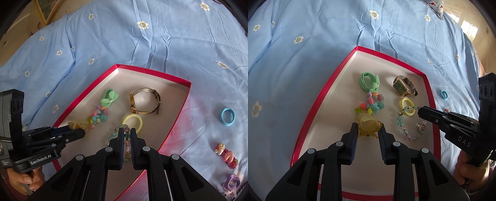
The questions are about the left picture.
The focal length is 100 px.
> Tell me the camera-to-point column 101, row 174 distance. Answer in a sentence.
I'd estimate 45 millimeters.
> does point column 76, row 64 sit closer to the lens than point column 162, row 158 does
no
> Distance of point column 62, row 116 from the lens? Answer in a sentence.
Point column 62, row 116 sits about 197 millimeters away.
